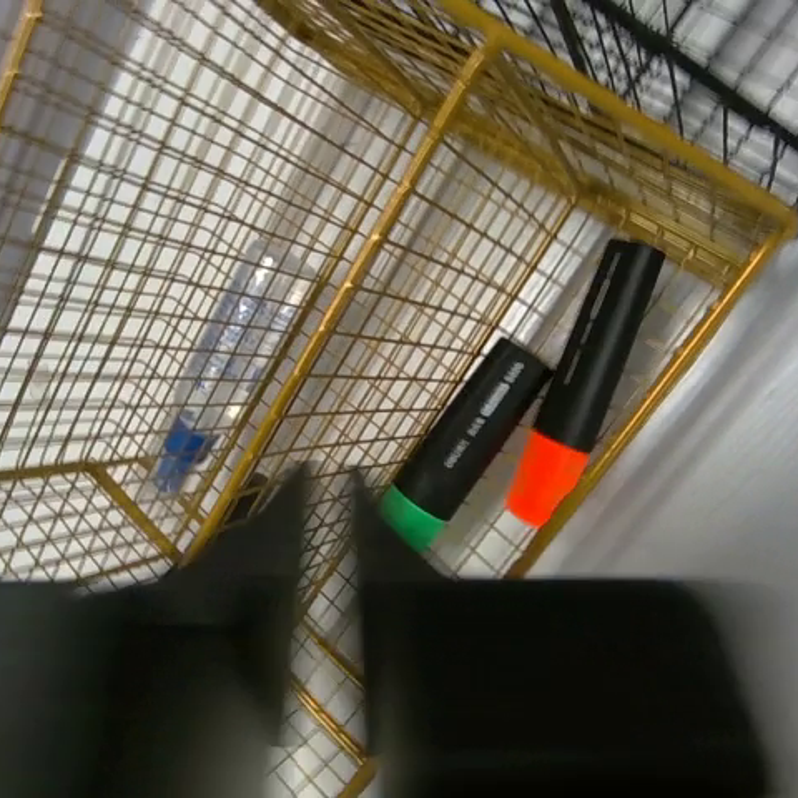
**Question:** What's the real length of the orange-capped highlighter located at (x=591, y=366), longest dimension? Round it. Reply in plain English.
**Answer:** Looks like 4 in.

**Question:** i need the depth for the orange-capped highlighter located at (x=591, y=366)
Round it. Reply in plain English.
**Answer:** It's 9 in away.

